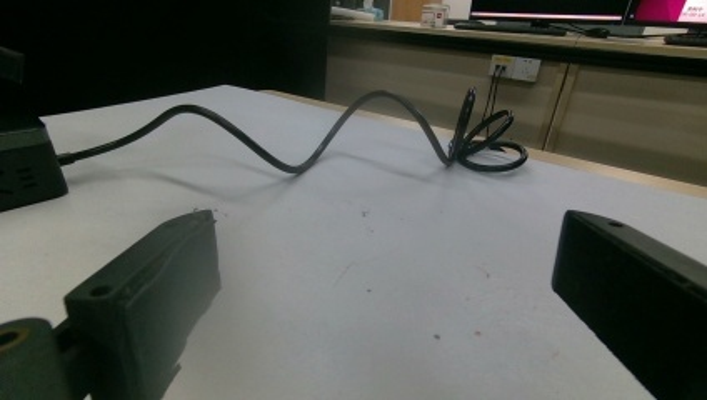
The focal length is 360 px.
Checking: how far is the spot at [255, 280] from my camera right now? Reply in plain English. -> Somewhere near 0.214 m.
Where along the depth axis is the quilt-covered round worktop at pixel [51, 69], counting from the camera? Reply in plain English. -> I can't find the quilt-covered round worktop in this picture.
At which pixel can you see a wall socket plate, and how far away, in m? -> [511, 69], 1.351 m
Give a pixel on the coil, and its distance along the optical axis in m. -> [487, 140], 0.406 m
